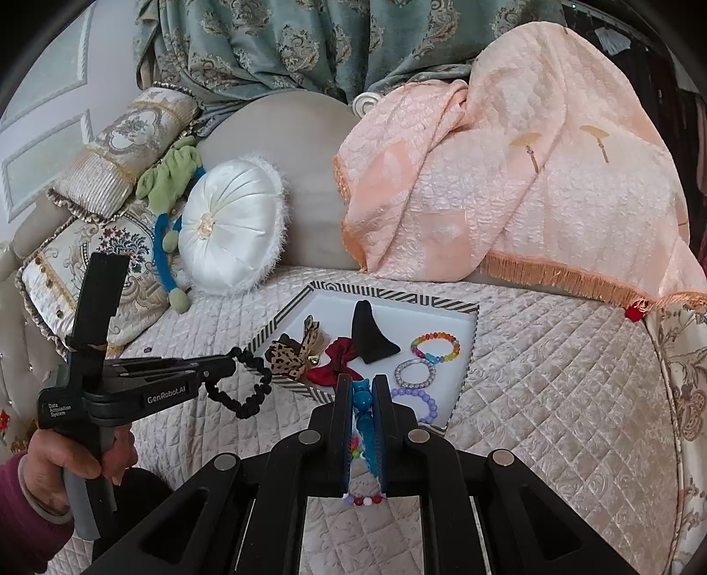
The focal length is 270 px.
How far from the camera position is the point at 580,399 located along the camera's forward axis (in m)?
0.264

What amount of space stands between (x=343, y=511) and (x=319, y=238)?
60.6cm

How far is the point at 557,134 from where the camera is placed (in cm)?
31.5

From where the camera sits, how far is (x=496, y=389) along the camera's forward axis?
32.0 cm

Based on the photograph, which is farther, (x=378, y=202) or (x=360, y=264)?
(x=360, y=264)

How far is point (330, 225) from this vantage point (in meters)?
0.642

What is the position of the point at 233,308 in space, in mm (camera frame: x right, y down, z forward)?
(-289, -14, 601)

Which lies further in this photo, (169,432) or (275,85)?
(275,85)

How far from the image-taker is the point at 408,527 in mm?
205

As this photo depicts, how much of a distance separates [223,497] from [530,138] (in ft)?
1.930

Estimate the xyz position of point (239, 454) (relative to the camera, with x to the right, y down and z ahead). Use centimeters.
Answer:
(-15.2, 18.3, 30.0)

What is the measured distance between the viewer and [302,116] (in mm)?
559

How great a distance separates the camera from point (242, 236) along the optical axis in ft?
1.893

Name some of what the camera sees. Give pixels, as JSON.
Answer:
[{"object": "blue bead bracelet", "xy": [363, 400]}]

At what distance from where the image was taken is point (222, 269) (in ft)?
1.978

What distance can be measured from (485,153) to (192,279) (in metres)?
0.783

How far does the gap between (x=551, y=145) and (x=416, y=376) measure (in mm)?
473

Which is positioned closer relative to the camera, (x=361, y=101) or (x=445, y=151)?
(x=445, y=151)
